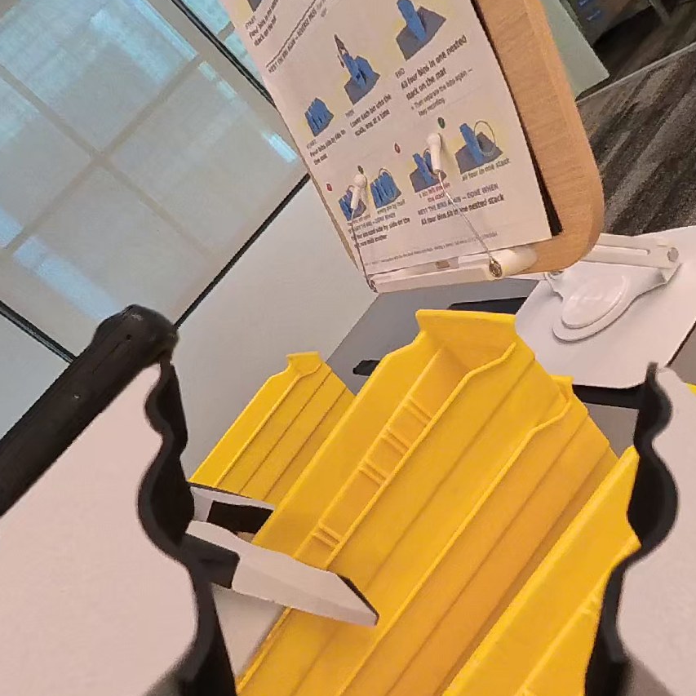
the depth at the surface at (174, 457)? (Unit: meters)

In camera coordinates, the surface at (174, 457) has a depth of 0.104 meters.

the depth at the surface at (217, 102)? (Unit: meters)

In camera coordinates, the surface at (217, 102) has a depth of 3.295 meters.

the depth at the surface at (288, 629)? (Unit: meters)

In camera coordinates, the surface at (288, 629) has a depth of 0.290 meters.

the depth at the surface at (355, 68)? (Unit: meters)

In camera coordinates, the surface at (355, 68) has a depth of 0.466 meters.

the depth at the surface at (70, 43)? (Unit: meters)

In camera coordinates, the surface at (70, 43) has a depth of 3.086 meters.

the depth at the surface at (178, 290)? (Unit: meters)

In camera coordinates, the surface at (178, 290) has a depth of 3.214 meters.

